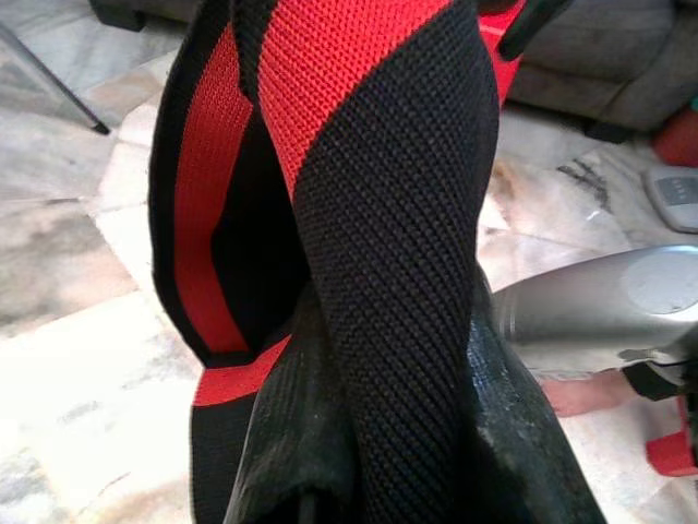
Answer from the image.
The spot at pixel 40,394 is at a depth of thirty-two inches.
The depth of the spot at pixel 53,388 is thirty-two inches.
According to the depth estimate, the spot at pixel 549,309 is fourteen inches from the camera.
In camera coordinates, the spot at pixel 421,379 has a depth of two inches.
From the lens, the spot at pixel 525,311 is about fifteen inches away.
